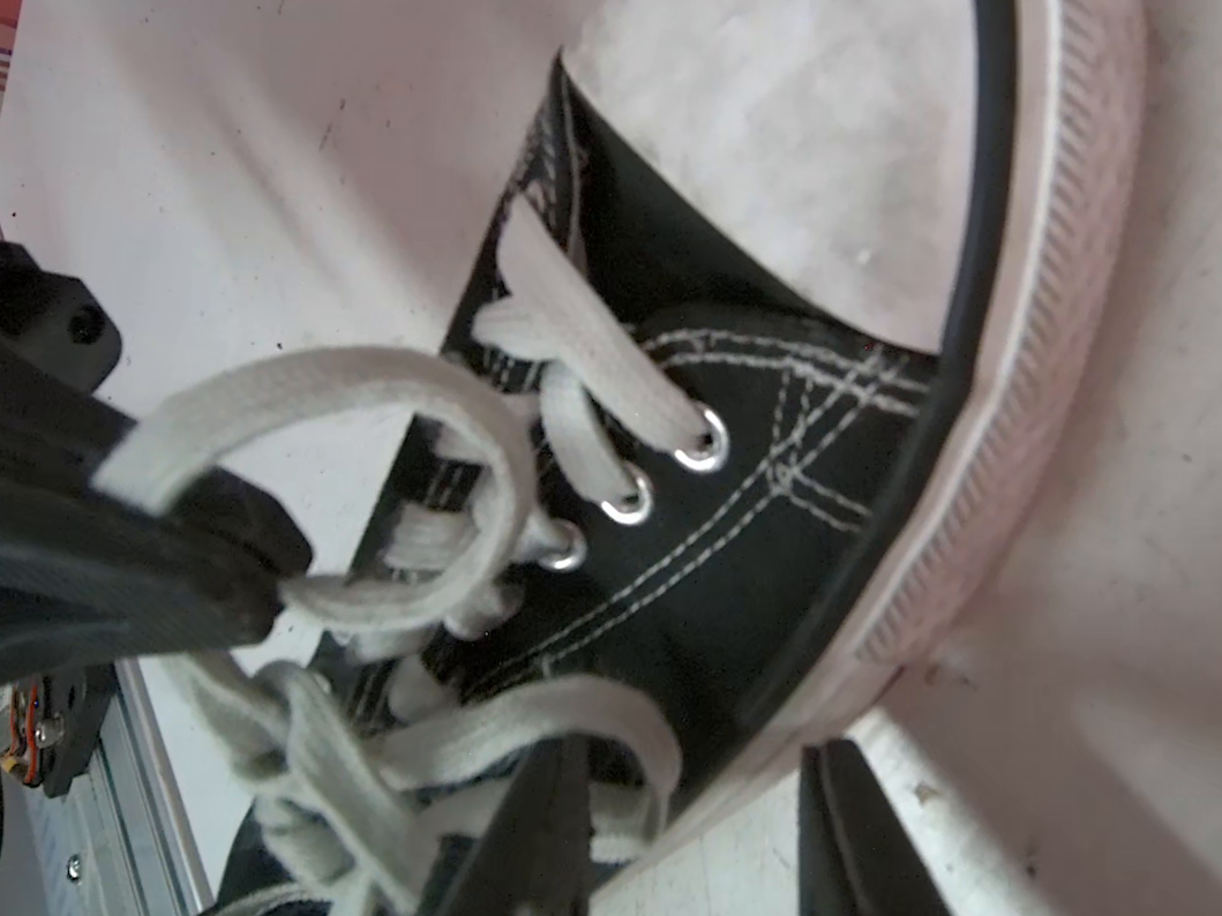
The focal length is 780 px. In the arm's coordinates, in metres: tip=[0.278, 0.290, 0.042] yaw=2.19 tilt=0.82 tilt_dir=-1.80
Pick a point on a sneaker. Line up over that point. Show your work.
Sneaker: at (779, 313)
Going straight down, the gripper lands at: (752, 763)
Offset right in the picture ≈ 0.012 m
Offset up in the picture ≈ 0.053 m
Picture right, in the arm's axes = (cos(yaw), sin(yaw)) = (cos(2.19), sin(2.19)) = (-0.580, 0.814)
Picture up, in the arm's axes = (-sin(yaw), cos(yaw)) = (-0.814, -0.580)
Move = offset right * picture right + offset up * picture up = 0.012 * (-0.580, 0.814) + 0.053 * (-0.814, -0.580) = (-0.050, -0.021) m
New position = tip + move = (0.278, 0.290) + (-0.050, -0.021) = (0.228, 0.269) m
Distance to move = sqrt((-0.050)^2 + (-0.021)^2) = 0.054 m
Lined up already (within 0.02 m)? 0.054 >= 0.02, so no
